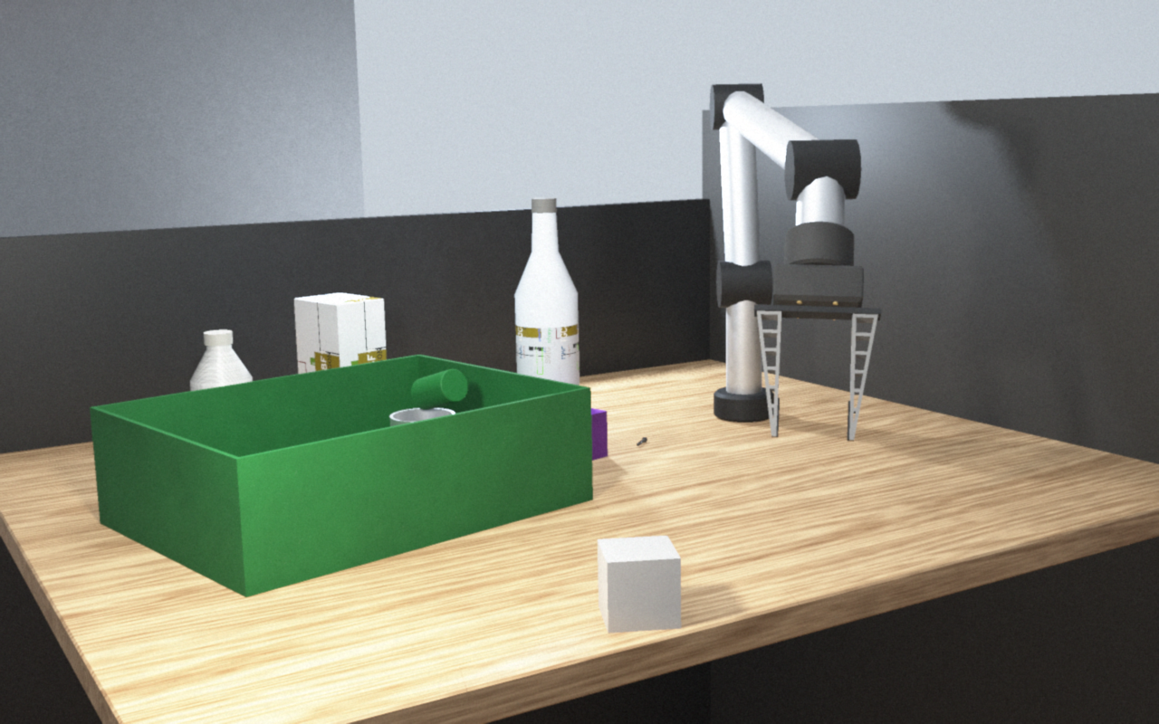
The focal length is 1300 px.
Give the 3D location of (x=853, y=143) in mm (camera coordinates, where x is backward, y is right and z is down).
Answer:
(-1288, 272, -217)

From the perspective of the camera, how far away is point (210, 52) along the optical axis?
5617 millimetres

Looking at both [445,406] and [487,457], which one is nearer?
[487,457]

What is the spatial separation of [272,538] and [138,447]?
0.202 m

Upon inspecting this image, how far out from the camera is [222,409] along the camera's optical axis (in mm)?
1381

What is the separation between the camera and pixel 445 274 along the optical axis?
6.189 feet

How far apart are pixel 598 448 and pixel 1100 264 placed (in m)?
0.613

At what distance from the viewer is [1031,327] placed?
1582 mm

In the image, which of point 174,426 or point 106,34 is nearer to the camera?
point 174,426

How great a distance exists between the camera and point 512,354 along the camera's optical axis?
196.3cm

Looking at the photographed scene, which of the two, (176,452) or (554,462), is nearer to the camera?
(176,452)

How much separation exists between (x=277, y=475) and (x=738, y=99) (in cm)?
84.9

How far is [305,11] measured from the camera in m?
6.192

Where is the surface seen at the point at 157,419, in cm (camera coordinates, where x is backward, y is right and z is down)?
(-133.3, -43.3, 5.9)

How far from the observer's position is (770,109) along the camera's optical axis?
1.550 metres

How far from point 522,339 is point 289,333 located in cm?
39.4

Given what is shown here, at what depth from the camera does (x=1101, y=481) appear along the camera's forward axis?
1.390m
